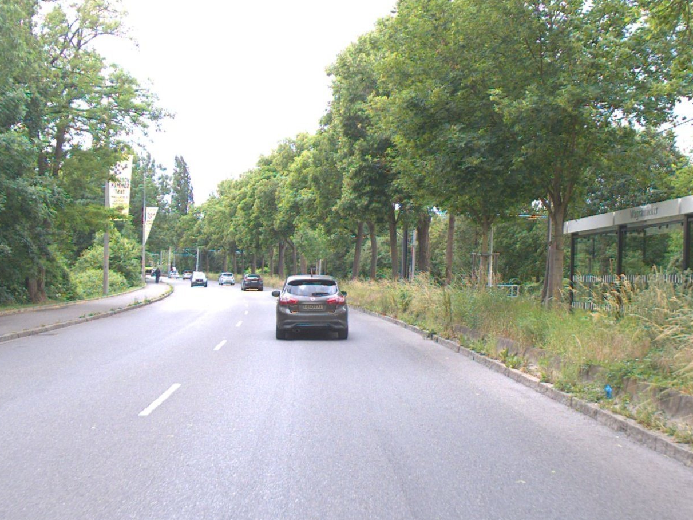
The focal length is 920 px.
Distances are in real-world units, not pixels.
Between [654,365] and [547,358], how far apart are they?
3329 mm

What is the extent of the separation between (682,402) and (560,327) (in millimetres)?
5102

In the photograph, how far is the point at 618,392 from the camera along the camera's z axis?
10.8 m

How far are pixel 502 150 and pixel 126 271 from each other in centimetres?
6187

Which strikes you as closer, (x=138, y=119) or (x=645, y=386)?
(x=645, y=386)

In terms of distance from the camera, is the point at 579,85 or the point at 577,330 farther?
the point at 579,85

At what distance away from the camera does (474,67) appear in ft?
56.7

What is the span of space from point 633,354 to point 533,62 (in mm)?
8857

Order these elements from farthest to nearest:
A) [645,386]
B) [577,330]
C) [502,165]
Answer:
[502,165], [577,330], [645,386]

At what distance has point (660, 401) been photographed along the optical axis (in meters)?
9.06

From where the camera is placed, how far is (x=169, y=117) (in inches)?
1517

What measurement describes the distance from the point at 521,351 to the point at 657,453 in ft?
25.1

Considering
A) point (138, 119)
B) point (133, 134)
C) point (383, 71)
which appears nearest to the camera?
point (383, 71)

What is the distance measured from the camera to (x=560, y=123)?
18.4 m

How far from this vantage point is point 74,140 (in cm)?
4224

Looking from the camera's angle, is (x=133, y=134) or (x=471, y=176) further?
(x=133, y=134)

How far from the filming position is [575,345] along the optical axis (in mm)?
13176

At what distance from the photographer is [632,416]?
924cm

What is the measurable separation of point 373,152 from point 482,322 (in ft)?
68.6

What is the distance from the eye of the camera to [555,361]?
42.9ft

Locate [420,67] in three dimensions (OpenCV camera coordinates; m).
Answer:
(1.53, -3.76, 18.99)

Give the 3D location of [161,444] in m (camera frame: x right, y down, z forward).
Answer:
(-1.68, 1.60, 8.38)

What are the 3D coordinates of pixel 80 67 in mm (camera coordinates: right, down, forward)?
(-10493, -7233, 36817)
